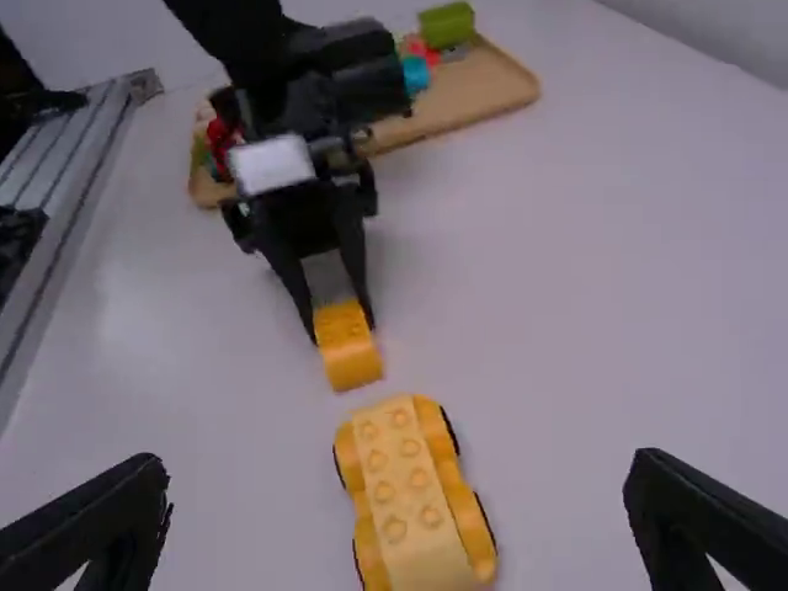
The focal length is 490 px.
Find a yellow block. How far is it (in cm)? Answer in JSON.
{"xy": [351, 356], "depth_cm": 28.8}
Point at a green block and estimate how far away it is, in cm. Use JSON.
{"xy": [447, 25], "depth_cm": 57.9}
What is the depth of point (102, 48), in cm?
70.8
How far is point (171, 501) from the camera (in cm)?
27.1
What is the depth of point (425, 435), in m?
0.223
